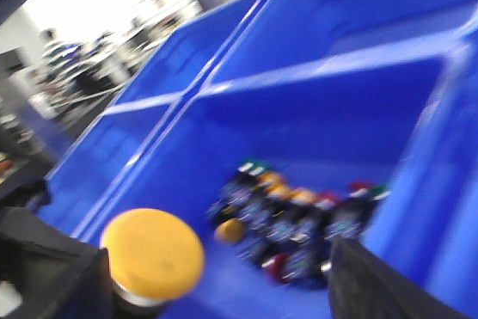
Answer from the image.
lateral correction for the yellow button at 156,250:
Left.
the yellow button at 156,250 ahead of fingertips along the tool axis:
1.3 inches.
